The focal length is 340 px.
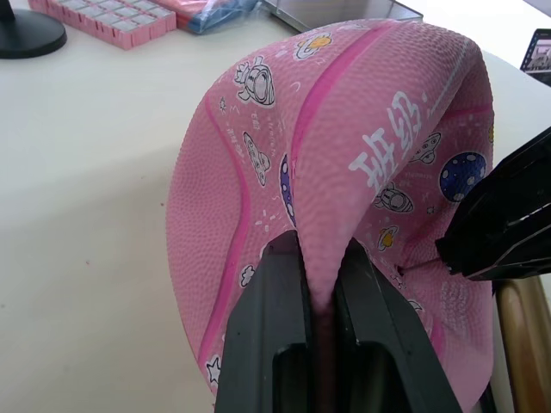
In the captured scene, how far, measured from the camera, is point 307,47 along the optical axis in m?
0.094

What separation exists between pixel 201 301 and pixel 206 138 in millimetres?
64

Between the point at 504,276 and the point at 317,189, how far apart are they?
108 mm

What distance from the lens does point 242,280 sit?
11.4 cm

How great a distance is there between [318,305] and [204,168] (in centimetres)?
9.0

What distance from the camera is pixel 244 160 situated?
0.126 metres

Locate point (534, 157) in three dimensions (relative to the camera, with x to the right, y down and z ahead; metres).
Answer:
(0.093, -0.017, 0.122)

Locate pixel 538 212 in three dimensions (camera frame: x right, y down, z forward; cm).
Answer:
(8.8, 0.3, 11.3)

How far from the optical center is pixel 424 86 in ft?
0.271

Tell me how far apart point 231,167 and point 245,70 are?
0.118ft

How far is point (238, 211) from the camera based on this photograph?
12.9 cm

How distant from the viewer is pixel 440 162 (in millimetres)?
139

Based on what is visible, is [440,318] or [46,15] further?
[46,15]

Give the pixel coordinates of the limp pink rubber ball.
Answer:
[343, 197]

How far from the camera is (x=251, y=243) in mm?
118

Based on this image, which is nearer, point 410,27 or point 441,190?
point 410,27

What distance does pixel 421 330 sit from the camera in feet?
0.199

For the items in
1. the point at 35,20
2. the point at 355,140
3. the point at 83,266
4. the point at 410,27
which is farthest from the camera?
the point at 35,20
